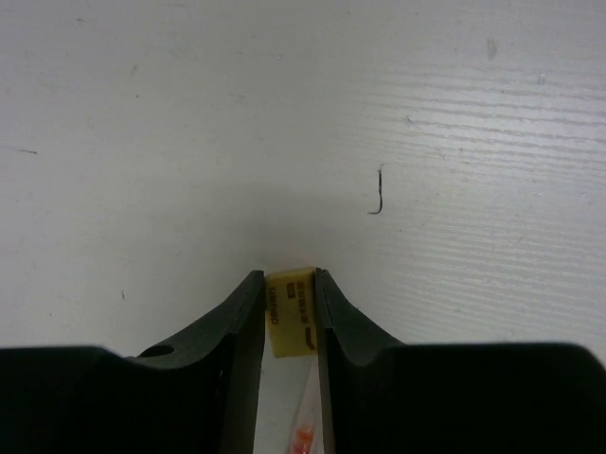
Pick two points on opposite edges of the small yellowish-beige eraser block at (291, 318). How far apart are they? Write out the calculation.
Physical size ~ 3.3 cm
Endpoints: (290, 270), (292, 355)
Size in pixels = sqrt((292 - 290)**2 + (355 - 270)**2) = 85 px
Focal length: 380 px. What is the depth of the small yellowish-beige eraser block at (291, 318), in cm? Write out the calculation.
Depth = focal length * physical size / size in pixels = 380 * 3.3 / 85 = 14.8 cm
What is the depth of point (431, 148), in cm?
14.2
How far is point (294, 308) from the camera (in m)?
0.140
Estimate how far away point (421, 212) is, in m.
0.145
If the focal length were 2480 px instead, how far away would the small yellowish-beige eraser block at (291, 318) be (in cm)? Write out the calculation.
Depth = focal length * physical size / size in pixels = 2480 * 3.3 / 85 = 96.3 cm
